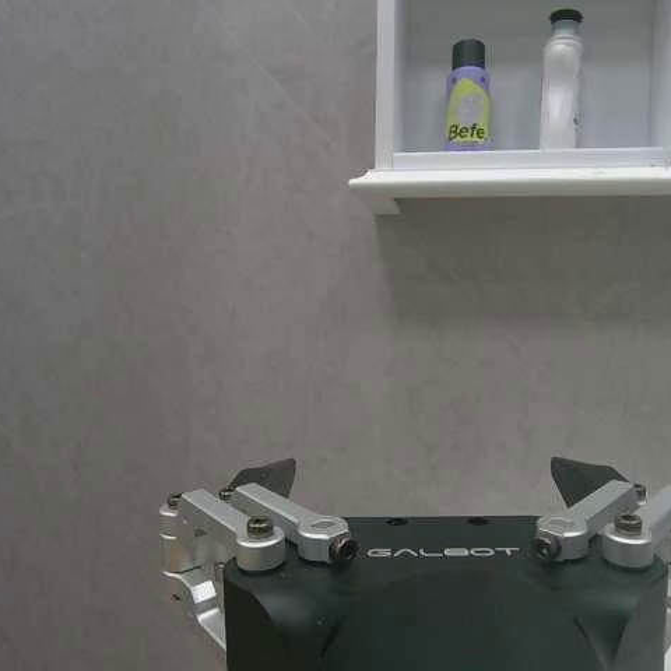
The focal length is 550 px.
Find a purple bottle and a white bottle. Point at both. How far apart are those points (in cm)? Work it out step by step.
Purple bottle: pixel (470, 80), depth: about 54.5 cm
White bottle: pixel (564, 52), depth: about 53.3 cm
Difference in the image plane: about 9.3 cm
Depth difference = 54.5 - 53.3 = 1.2 cm
Total distance = sqrt(difference in the image plane^2 + depth difference^2) = sqrt(9.3^2 + 1.2^2) = 9.4 cm
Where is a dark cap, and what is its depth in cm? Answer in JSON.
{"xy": [467, 49], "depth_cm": 55.0}
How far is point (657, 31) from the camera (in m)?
0.56
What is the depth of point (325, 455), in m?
0.66
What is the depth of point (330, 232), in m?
0.64
